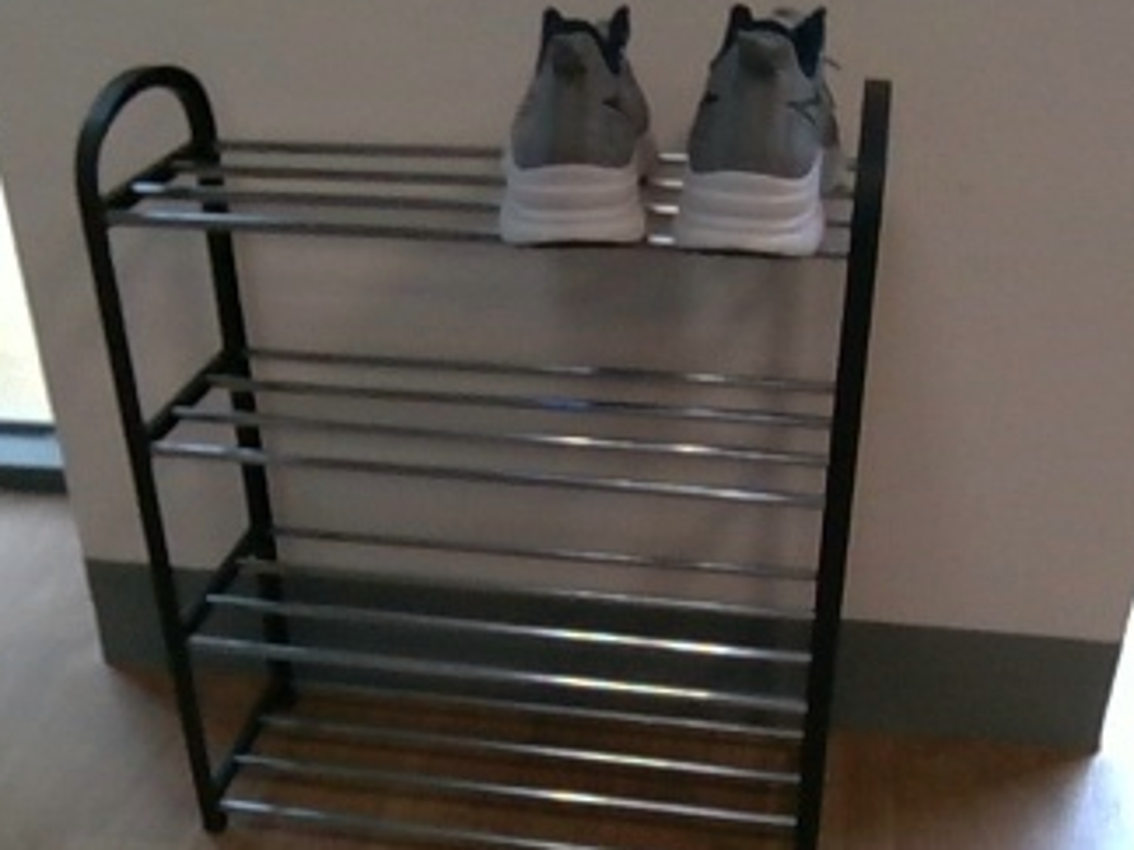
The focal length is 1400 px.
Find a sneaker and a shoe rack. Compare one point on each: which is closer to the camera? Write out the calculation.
Sneaker: pixel (579, 159), depth ≈ 76.8 cm
Shoe rack: pixel (586, 729), depth ≈ 123.0 cm
Comparison: 76.8 < 123.0
Closer: sneaker
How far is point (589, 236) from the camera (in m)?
0.787
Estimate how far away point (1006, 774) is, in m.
1.150
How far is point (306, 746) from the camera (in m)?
1.211
